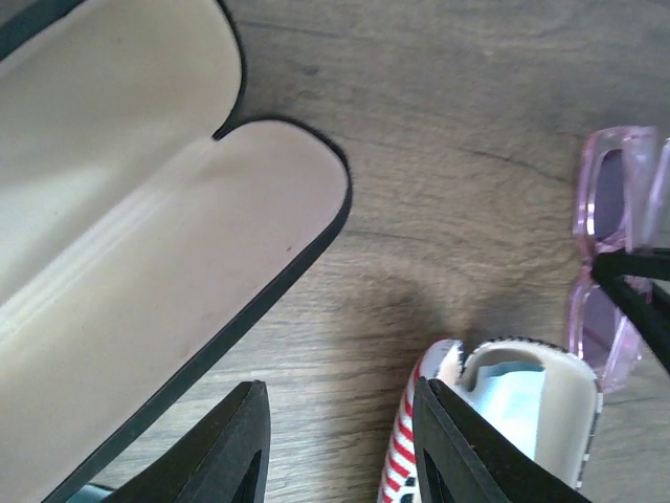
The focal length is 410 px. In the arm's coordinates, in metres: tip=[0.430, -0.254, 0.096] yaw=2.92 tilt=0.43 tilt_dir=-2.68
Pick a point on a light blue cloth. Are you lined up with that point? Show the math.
Light blue cloth: pixel (506, 397)
Going straight down, the gripper lands at: (274, 304)
Gap right in the picture ≈ 0.102 m
Gap up in the picture ≈ -0.049 m
Picture right, in the arm's axes = (cos(yaw), sin(yaw)) = (cos(2.92), sin(2.92)) = (-0.976, 0.220)
Picture up, in the arm's axes = (-sin(yaw), cos(yaw)) = (-0.220, -0.976)
Move = gap right × picture right + gap up × picture up = 0.102 × (-0.976, 0.220) + (-0.049) × (-0.220, -0.976) = (-0.089, 0.070) m
New position = tip + move = (0.430, -0.254) + (-0.089, 0.070) = (0.341, -0.184) m
Length of the move = √((-0.089)² + 0.070²) = 0.113 m
Lined up (within 0.02 m)? 0.113 ≥ 0.02, so no
